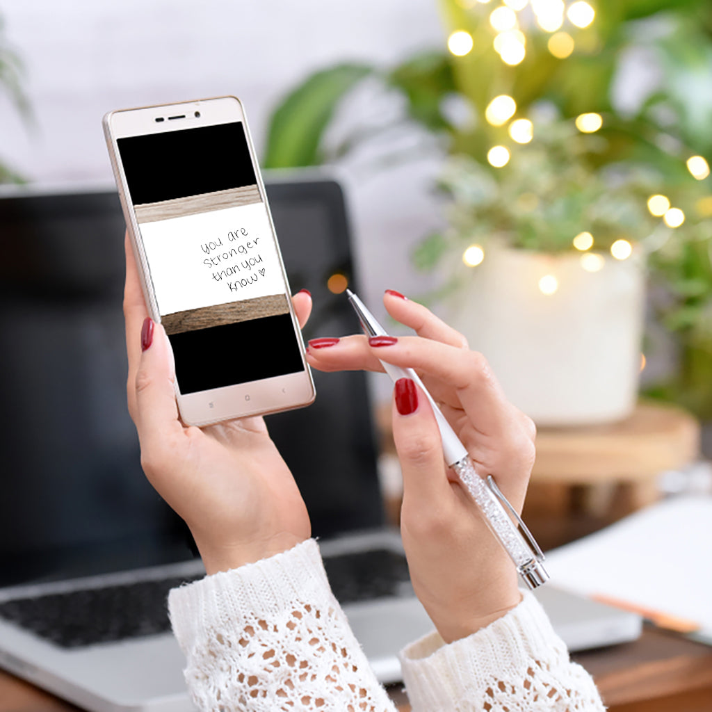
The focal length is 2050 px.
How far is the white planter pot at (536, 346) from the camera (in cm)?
132.9
